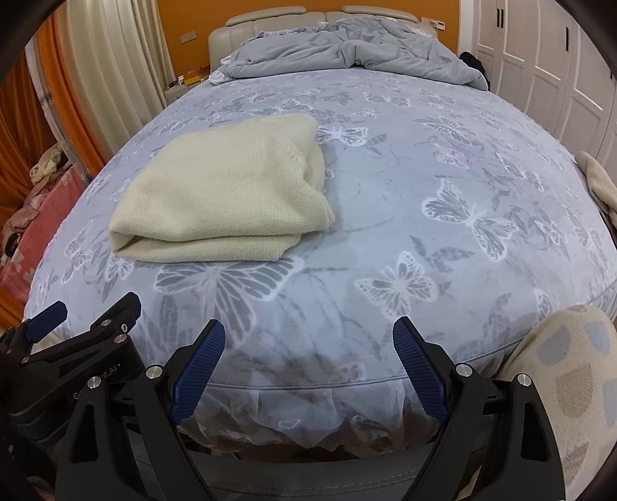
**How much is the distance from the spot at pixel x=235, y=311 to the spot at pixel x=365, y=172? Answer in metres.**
0.231 metres

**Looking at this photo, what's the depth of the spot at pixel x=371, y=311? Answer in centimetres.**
Close to 18.6 centimetres.

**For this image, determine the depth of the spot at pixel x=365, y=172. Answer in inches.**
Roughly 11.6 inches from the viewpoint.

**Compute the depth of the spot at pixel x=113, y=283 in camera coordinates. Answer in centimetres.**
22.0 centimetres, roughly.

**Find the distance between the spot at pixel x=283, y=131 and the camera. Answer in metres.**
Close to 0.245 metres.

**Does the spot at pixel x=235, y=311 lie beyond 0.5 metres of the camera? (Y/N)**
N

